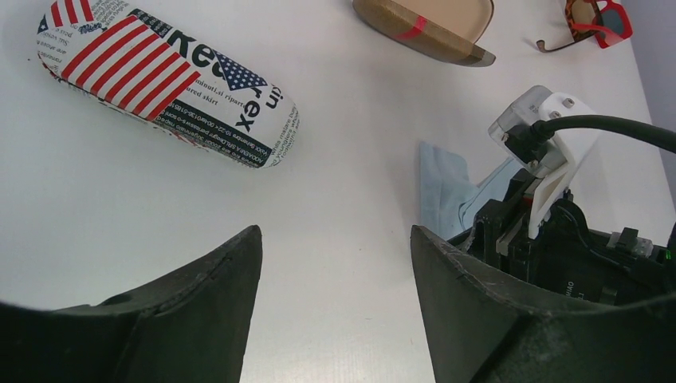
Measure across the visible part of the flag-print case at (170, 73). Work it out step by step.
True size ≈ 6.3 cm
Edges: (147, 123), (189, 33)
Apparent size = √((189 - 147)² + (123 - 33)²) = 99 px
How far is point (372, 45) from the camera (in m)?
0.34
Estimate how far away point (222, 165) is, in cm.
24.8
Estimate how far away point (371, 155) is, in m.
0.31
